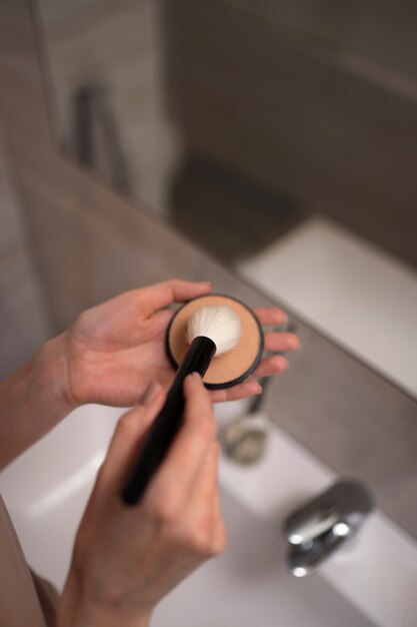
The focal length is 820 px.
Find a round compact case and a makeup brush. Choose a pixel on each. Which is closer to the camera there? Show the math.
Round compact case: at (228, 361), depth ≈ 58.9 cm
Makeup brush: at (198, 359), depth ≈ 52.1 cm
Compare the depths: 52.1 < 58.9
Answer: makeup brush
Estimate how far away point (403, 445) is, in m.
0.675
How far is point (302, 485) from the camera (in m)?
0.745
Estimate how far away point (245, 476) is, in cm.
75.2
